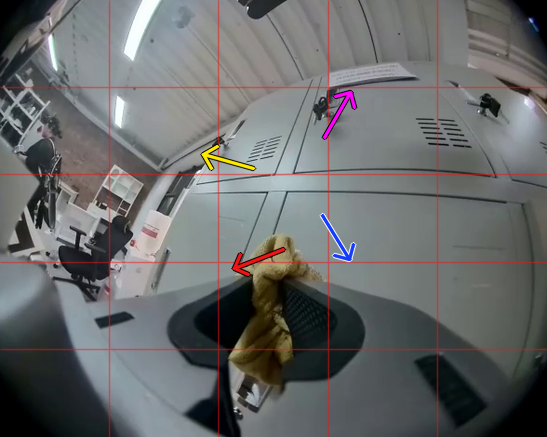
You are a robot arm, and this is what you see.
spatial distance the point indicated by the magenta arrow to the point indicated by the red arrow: 39.1 cm
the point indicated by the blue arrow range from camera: 11.2 cm
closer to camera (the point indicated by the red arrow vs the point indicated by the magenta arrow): the point indicated by the red arrow
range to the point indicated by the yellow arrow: 229.0 cm
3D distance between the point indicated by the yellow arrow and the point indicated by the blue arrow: 283.3 cm
